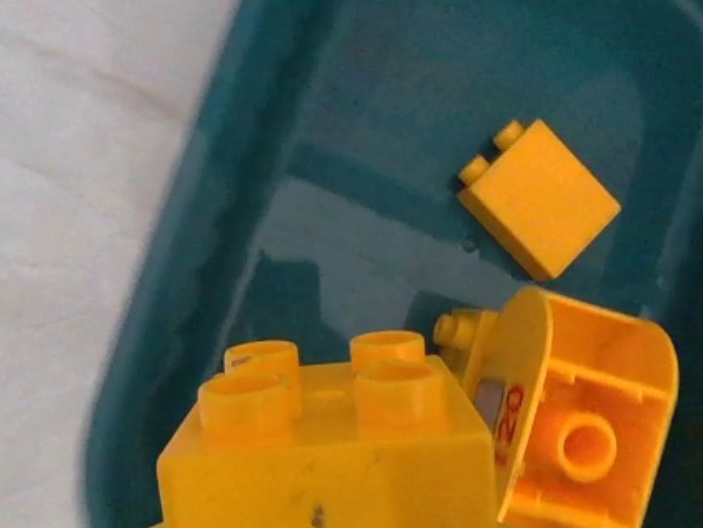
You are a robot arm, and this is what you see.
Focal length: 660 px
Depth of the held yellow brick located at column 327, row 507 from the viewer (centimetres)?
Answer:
5.6
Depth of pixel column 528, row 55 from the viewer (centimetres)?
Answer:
21.7
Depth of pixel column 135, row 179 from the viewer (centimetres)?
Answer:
20.2
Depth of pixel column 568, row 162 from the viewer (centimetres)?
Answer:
20.2
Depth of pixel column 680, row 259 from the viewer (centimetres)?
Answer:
21.9
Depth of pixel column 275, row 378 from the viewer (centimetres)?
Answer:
6.5
